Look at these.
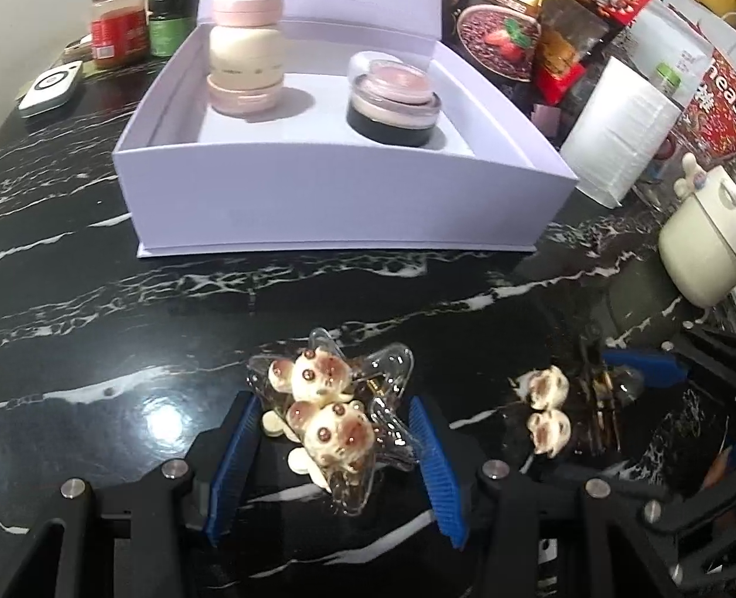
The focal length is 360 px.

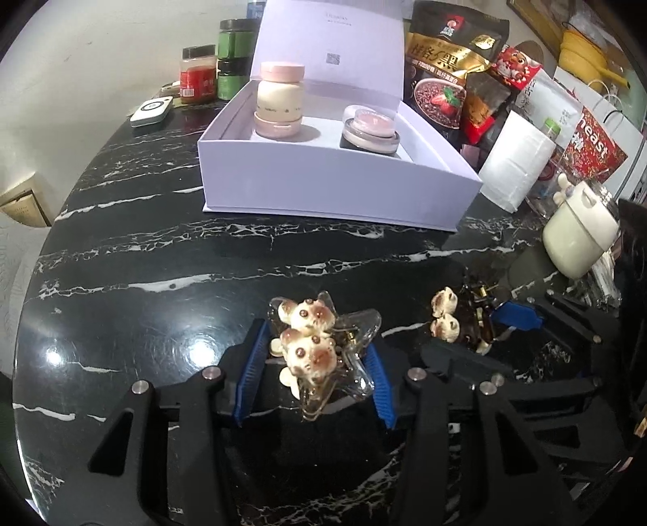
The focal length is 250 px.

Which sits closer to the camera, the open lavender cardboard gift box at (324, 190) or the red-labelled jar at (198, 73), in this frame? the open lavender cardboard gift box
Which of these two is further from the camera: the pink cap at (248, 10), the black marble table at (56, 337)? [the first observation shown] the pink cap
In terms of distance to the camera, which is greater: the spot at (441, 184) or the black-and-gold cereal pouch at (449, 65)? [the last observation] the black-and-gold cereal pouch at (449, 65)
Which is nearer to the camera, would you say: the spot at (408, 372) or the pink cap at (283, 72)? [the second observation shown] the spot at (408, 372)
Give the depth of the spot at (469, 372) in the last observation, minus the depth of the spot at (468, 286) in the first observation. -9.1 cm
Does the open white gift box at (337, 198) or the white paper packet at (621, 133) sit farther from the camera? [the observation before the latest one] the white paper packet
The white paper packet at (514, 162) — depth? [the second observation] approximately 22.6 cm
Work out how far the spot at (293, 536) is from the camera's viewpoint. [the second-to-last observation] approximately 10.1 cm
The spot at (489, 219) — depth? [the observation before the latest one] approximately 17.8 cm
